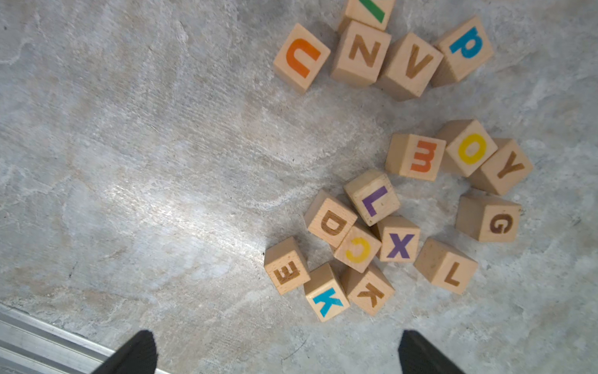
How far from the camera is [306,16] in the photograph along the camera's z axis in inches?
8.03

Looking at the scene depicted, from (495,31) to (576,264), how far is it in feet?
0.728

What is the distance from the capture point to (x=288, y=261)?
0.210 m

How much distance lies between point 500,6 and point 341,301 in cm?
25.2

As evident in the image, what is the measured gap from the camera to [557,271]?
0.871 feet

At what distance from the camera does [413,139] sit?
0.199 metres

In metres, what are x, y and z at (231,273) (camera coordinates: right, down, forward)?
(-0.066, 0.077, 0.240)

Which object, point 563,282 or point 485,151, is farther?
point 563,282

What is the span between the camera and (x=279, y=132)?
0.219 meters

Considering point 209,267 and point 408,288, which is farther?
point 408,288

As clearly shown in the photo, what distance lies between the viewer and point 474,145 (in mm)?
204

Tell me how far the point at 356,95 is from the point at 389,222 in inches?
4.02

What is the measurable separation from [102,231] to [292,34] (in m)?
0.225

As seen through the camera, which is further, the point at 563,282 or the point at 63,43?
the point at 563,282

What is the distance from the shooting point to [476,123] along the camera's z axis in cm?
20.1

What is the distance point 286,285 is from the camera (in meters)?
0.214

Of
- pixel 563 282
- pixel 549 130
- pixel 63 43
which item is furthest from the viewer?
pixel 563 282

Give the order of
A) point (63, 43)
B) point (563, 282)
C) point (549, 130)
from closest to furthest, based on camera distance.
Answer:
point (63, 43) < point (549, 130) < point (563, 282)

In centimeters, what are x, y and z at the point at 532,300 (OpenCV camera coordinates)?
(23.3, 10.7, 27.0)

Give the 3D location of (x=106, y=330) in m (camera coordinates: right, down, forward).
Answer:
(-0.195, 0.135, 0.241)

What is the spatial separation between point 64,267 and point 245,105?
0.223 metres

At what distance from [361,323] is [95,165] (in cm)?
28.5

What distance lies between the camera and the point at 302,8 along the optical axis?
0.666 feet
